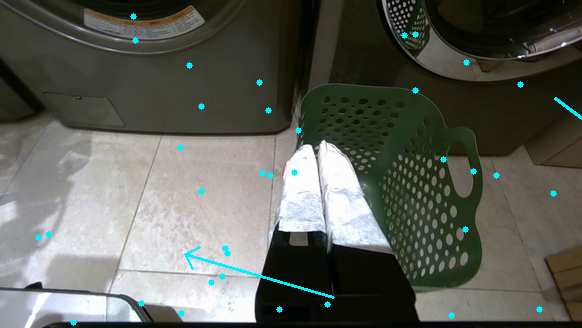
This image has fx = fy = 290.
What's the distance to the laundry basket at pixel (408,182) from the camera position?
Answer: Approximately 0.651 m.
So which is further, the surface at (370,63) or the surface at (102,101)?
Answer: the surface at (102,101)
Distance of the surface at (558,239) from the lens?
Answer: Depth: 0.771 m.
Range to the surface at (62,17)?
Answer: About 0.574 m from the camera.
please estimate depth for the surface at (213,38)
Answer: 0.595 m or so.
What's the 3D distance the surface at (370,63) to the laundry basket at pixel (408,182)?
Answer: roughly 0.273 m
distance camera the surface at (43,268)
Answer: Roughly 0.636 m from the viewpoint.
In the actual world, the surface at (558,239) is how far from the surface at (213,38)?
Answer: Estimated: 1.002 m.
